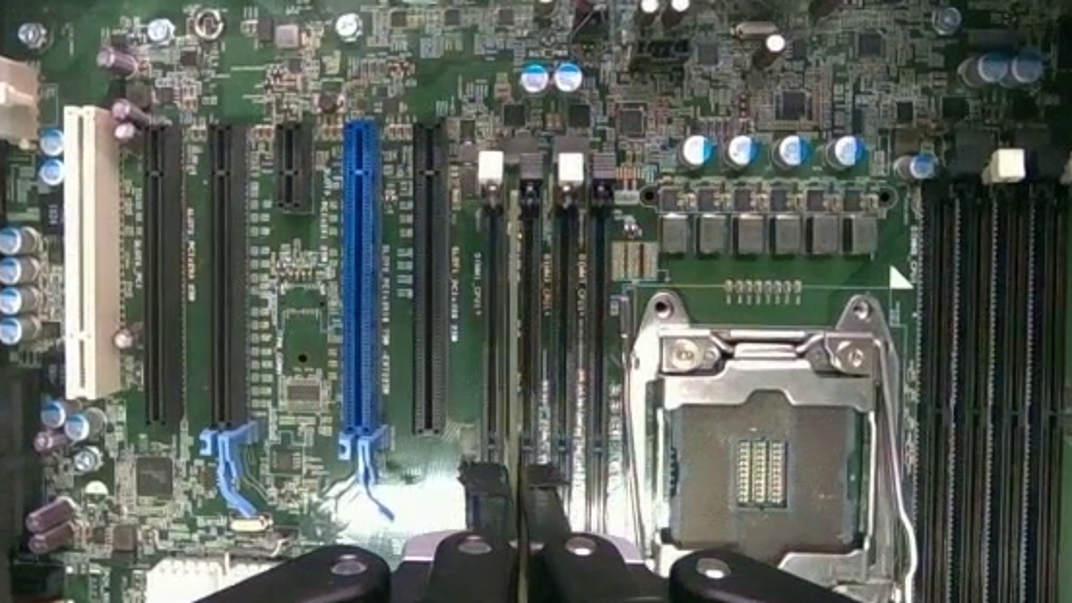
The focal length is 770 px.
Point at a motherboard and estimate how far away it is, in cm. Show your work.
Pixel: (377, 239)
Edge pixels: (42, 299), (1060, 281)
Apparent size = √((1060 − 42)² + (299 − 281)²) = 1018 px
Physical size ≈ 30.1 cm
Depth = focal length × physical size ÷ apparent size = 770 × 30.1 ÷ 1018 = 22.8 cm
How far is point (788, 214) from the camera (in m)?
0.219
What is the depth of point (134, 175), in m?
0.236
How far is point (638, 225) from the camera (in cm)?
22.4
